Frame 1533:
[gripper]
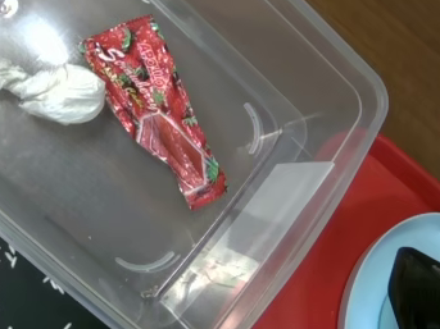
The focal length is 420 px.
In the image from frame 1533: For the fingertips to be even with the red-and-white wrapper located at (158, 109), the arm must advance 18.7 centimetres.
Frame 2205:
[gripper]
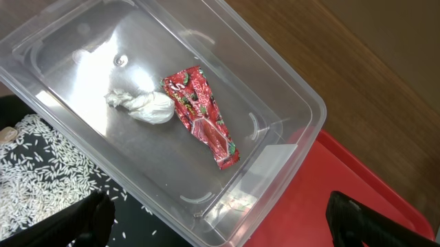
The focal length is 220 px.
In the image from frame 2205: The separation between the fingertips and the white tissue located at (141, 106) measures 18.3 centimetres.
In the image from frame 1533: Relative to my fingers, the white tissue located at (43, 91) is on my left.
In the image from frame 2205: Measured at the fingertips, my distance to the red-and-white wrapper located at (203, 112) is 19.5 centimetres.
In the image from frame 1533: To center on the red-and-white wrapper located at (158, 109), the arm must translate left.
